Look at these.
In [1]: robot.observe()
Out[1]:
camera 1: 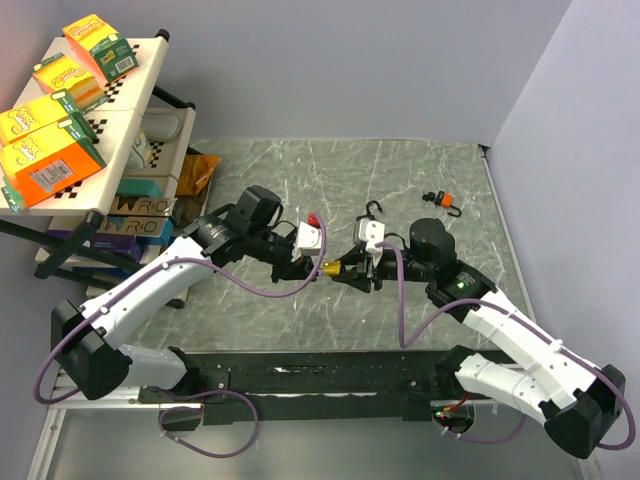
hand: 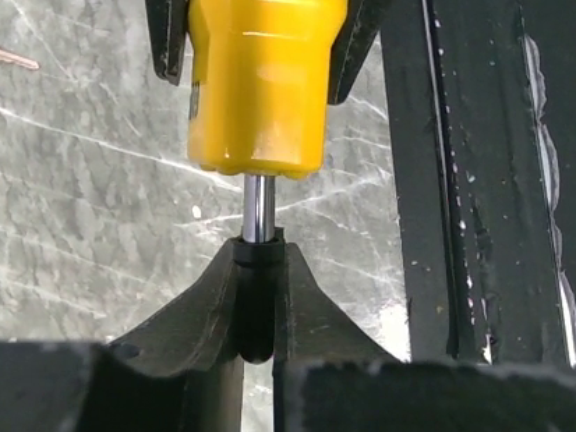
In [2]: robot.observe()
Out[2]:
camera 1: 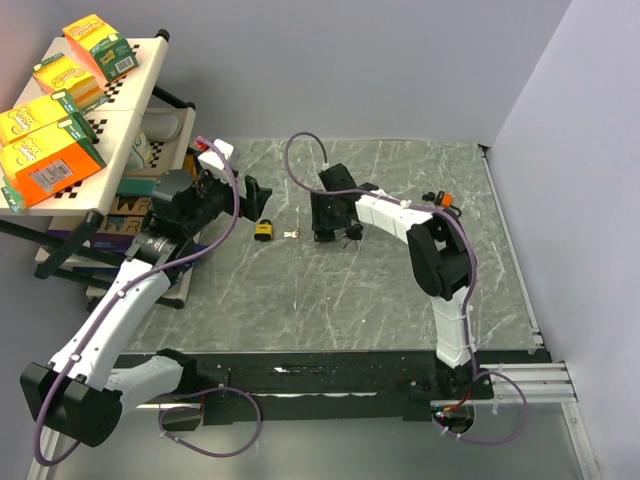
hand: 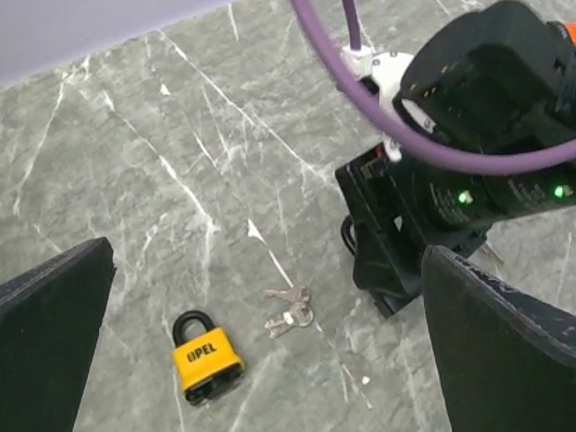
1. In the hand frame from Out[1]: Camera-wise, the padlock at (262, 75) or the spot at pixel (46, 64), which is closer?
The padlock at (262, 75)
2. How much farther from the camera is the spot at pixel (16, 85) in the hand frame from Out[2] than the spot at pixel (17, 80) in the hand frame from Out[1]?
21.3 cm
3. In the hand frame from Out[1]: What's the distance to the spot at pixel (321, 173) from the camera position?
36.6 cm
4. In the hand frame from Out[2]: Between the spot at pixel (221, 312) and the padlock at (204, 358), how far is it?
5.4 cm
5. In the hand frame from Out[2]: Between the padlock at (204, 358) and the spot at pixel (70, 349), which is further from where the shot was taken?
The padlock at (204, 358)
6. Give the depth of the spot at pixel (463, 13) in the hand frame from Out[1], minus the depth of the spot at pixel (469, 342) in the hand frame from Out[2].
26.8 cm
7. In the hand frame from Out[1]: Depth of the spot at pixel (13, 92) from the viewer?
36.2 cm
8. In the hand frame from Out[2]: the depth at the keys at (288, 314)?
46.5 cm
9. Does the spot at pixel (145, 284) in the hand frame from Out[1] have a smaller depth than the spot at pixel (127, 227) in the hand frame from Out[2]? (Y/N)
Y
